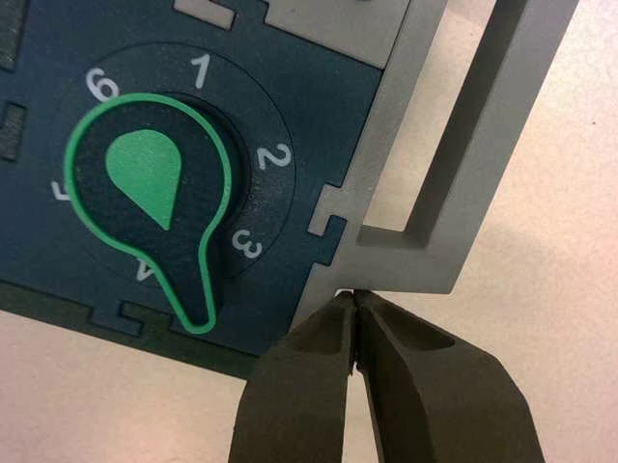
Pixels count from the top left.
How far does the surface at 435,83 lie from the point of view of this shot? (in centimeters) 20.0
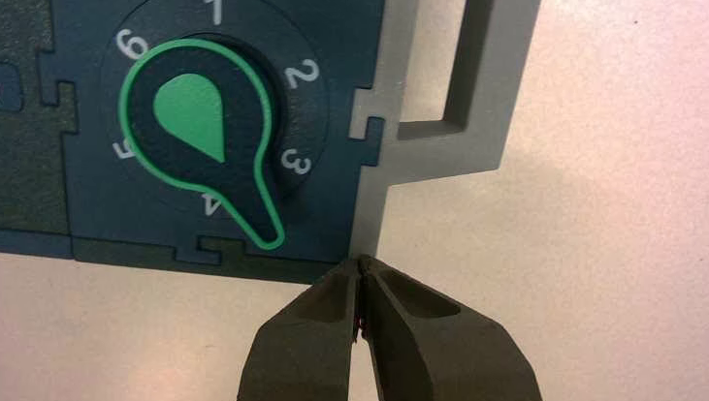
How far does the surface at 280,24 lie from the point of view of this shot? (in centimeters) 11.1
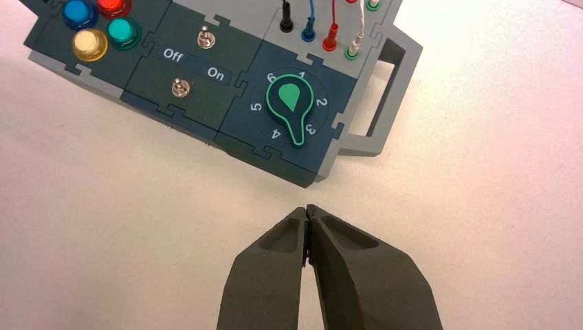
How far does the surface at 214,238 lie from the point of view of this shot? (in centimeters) 33.9
